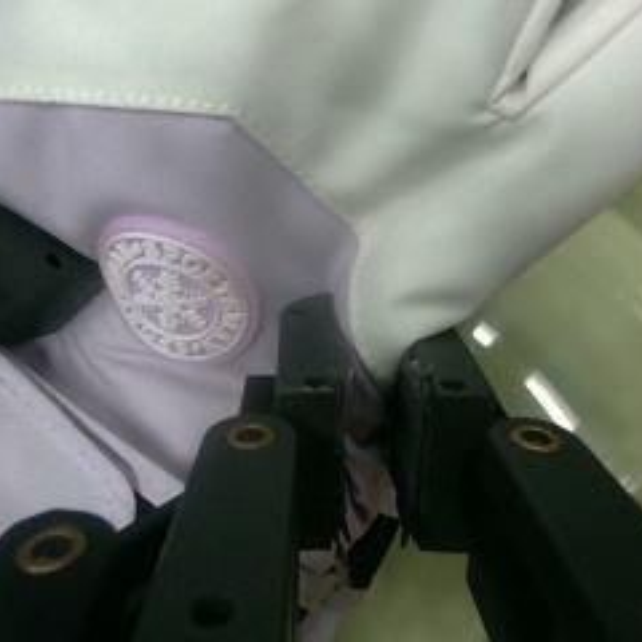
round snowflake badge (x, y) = (177,290)
